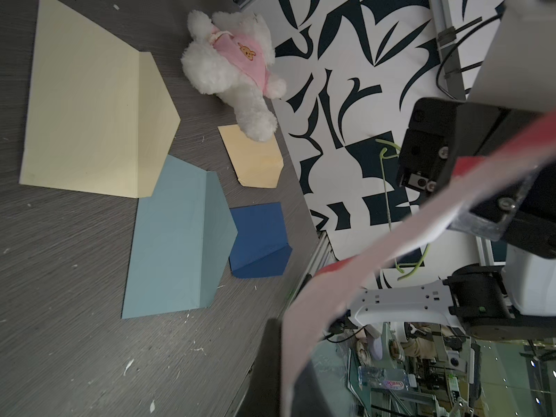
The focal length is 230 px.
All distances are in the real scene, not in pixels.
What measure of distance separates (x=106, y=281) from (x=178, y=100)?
0.288 m

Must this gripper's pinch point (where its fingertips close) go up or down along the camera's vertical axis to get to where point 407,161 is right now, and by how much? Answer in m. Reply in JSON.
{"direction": "up", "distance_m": 0.081}

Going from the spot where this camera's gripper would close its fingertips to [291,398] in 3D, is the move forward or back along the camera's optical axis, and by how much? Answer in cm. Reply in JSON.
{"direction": "back", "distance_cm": 3.6}

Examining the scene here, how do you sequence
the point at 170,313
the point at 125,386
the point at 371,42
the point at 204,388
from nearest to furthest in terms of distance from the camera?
the point at 125,386, the point at 170,313, the point at 204,388, the point at 371,42

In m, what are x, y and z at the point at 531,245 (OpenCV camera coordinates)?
(0.144, 0.019, 0.132)

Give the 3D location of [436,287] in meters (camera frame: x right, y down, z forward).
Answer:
(0.288, 0.134, 0.427)

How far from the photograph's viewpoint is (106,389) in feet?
0.842

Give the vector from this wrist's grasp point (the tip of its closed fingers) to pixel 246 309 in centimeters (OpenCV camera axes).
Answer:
(-6.1, 13.5, 36.2)

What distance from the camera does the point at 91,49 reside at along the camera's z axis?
0.963 ft

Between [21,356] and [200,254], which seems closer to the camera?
[21,356]

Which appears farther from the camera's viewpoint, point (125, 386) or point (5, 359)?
point (125, 386)

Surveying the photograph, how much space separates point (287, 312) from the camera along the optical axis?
0.094m

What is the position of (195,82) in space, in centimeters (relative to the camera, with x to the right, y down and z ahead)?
(-12.8, -18.5, 35.8)

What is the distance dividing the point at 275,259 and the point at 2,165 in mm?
438

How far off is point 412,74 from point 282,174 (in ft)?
1.346

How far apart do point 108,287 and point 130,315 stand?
4.2 centimetres

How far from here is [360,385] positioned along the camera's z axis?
2.798ft

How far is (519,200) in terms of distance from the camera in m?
0.124

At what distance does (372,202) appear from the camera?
0.748 metres

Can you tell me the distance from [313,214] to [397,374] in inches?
23.62

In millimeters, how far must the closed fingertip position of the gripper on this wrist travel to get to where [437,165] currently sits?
151

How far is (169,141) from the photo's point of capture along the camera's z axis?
1.093 ft

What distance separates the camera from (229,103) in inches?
18.43

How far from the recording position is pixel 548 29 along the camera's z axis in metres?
0.104

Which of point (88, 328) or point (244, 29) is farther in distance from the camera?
point (244, 29)

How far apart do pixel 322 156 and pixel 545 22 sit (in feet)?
2.180

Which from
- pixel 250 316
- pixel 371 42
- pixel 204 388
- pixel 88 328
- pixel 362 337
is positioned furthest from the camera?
pixel 362 337
